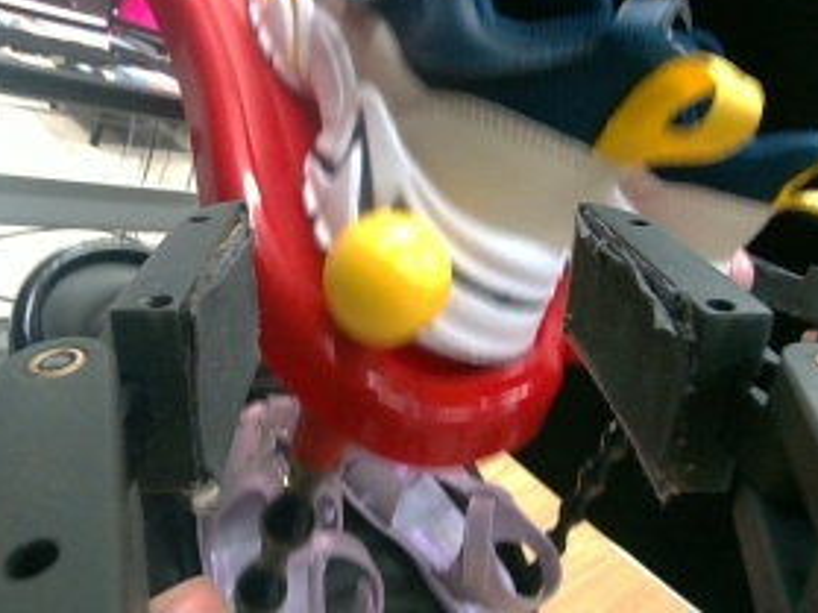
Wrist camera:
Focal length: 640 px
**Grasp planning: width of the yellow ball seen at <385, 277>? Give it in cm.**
3.3

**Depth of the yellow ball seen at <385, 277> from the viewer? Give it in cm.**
14.8

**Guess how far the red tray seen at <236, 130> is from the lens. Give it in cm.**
19.3

